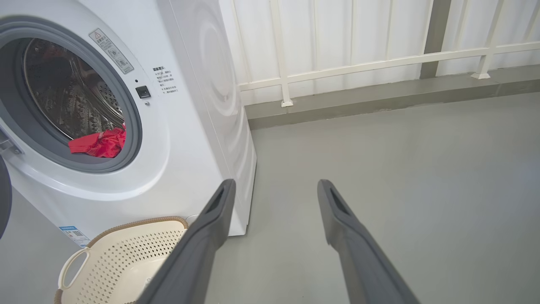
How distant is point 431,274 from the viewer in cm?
44.2

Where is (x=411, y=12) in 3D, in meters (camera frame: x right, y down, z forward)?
(0.695, -0.683, 1.001)

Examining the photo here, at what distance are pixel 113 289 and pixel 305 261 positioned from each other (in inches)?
20.54

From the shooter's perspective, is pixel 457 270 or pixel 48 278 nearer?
pixel 457 270

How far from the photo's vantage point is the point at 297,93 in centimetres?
130.7

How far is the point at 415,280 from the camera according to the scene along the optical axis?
439 mm

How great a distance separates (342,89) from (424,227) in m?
0.957

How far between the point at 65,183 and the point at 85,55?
1.207ft

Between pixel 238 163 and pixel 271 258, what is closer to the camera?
pixel 271 258

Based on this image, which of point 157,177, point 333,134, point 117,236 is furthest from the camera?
point 333,134

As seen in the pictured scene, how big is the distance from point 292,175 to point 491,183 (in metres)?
0.612

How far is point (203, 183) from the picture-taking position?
48.4 centimetres

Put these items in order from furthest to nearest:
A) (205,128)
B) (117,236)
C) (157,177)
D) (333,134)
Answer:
(333,134)
(117,236)
(157,177)
(205,128)

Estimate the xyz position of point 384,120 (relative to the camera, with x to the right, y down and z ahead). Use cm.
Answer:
(55.3, -14.4, 101.2)

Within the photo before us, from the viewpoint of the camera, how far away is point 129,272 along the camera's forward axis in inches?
22.74

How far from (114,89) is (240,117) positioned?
380mm

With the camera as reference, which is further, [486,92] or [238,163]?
[486,92]

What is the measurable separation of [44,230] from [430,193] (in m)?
1.434

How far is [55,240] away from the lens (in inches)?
29.18

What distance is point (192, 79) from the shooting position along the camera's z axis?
1.281 ft

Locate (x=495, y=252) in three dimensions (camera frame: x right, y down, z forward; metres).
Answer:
(0.511, 0.232, 0.447)

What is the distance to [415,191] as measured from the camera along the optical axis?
63.5 centimetres

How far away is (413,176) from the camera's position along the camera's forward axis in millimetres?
686
